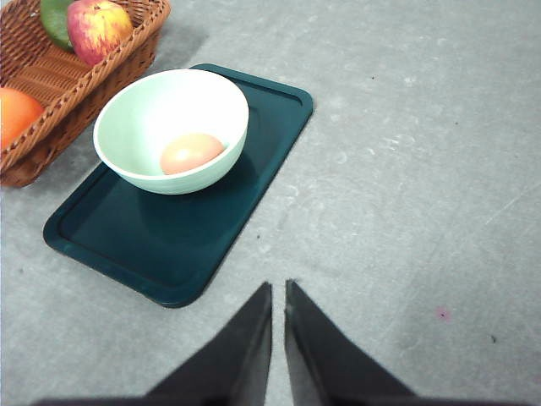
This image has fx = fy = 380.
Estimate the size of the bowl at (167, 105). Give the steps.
Real span ≈ 12.7 cm
Edges: (94, 131), (246, 131)
Span in the image = 246 − 94 = 152 px
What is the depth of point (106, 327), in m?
0.300
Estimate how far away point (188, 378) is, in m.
0.072
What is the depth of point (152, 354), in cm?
28.7
